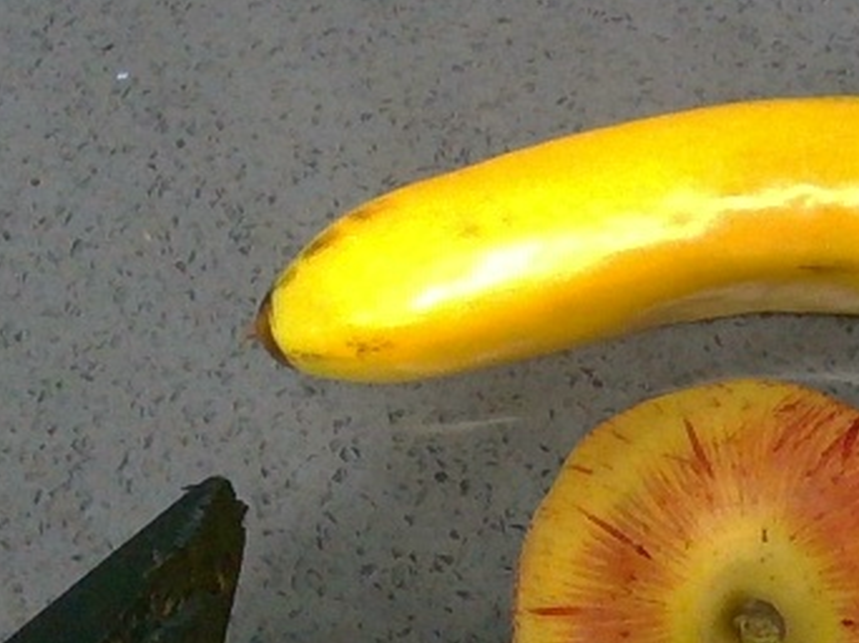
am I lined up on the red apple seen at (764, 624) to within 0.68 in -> No
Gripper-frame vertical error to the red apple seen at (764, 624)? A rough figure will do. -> Down: 0.03 m
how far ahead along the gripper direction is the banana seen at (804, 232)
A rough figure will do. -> About 0.08 m
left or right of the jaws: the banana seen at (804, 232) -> Right
